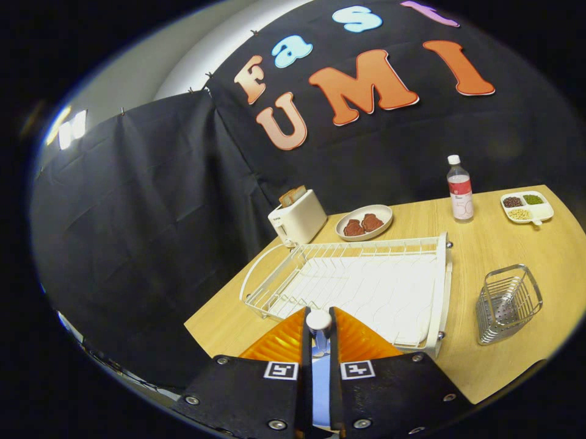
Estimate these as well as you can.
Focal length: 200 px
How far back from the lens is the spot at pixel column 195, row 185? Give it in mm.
The camera is 949 mm from the spot at pixel column 195, row 185.

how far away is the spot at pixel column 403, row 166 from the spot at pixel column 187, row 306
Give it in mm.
Roughly 1217 mm in a straight line.

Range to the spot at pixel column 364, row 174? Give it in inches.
Close to 28.7 in.

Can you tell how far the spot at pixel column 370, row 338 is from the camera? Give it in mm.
85 mm, roughly.

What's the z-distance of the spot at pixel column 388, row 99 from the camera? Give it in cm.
Roughly 48.9 cm.

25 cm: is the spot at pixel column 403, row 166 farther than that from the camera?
yep

